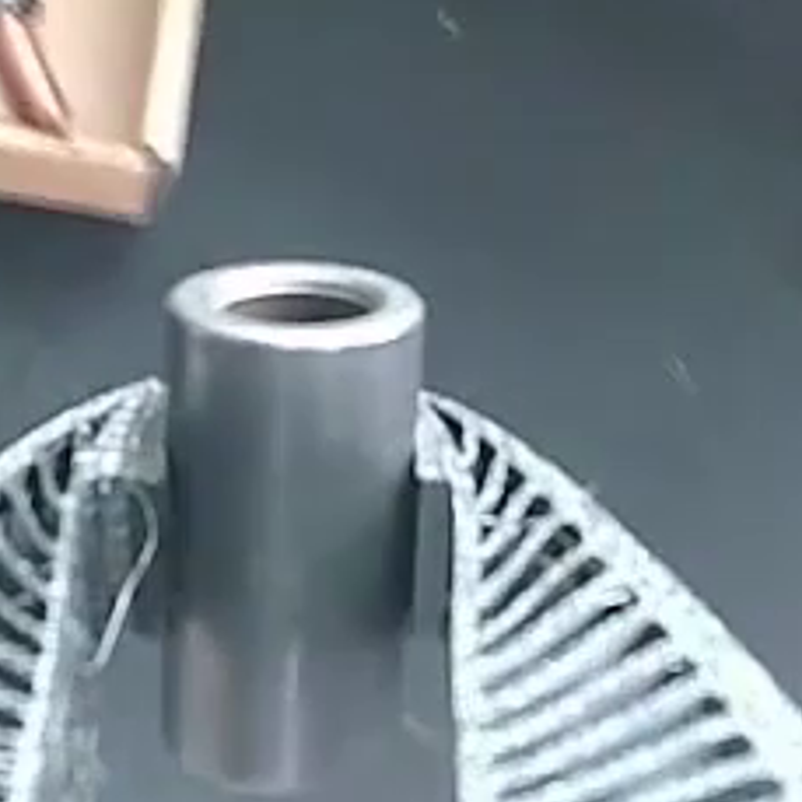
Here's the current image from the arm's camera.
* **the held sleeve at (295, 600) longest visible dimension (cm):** 4.4
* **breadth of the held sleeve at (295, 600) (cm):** 2.0
